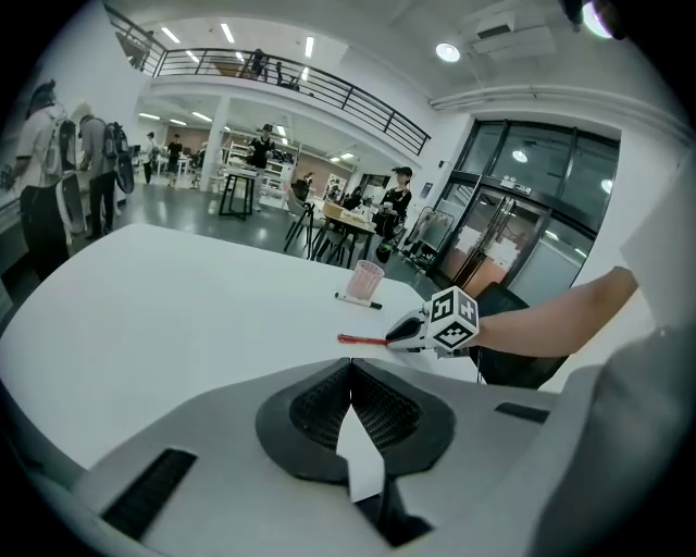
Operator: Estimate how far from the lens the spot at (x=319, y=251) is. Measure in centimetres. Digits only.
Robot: 235.0
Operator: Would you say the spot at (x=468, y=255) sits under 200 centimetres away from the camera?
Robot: No
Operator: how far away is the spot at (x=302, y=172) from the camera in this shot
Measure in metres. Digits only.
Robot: 5.256
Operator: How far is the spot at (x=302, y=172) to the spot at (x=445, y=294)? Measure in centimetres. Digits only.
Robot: 654.5
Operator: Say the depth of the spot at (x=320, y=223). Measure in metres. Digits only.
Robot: 2.229
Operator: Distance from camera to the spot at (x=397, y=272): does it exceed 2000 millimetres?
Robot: Yes
